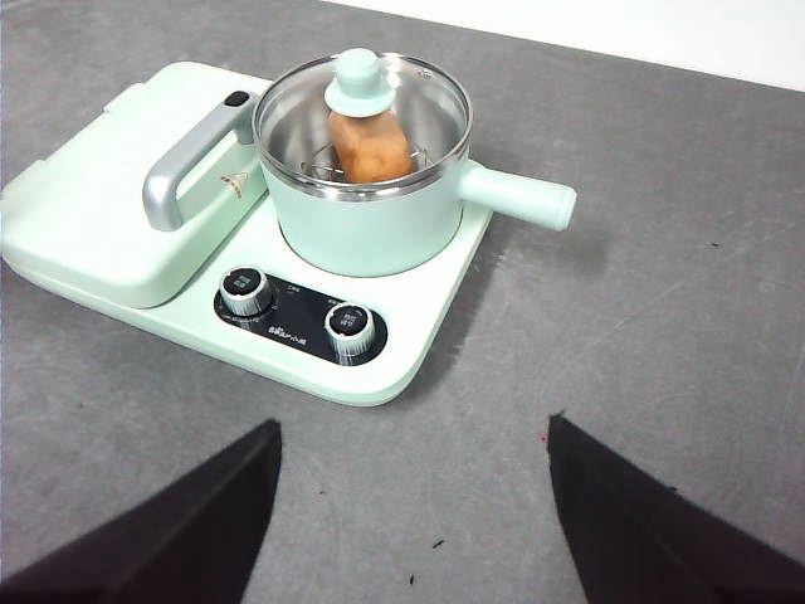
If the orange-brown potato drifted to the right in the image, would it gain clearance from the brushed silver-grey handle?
yes

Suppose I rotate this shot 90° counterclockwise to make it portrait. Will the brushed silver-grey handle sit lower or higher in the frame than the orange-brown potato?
lower

